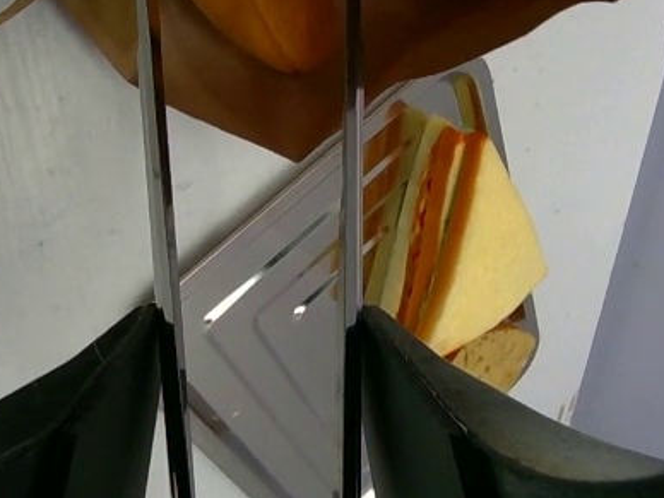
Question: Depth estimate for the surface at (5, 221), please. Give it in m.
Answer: around 0.252 m

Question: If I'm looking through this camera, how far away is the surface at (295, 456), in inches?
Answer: around 18.4 in

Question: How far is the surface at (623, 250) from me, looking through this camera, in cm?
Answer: around 65.0 cm

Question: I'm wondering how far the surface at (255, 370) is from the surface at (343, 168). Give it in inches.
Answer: around 5.2 in

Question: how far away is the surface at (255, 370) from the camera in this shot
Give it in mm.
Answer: around 395 mm

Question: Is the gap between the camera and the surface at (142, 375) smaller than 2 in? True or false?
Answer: false

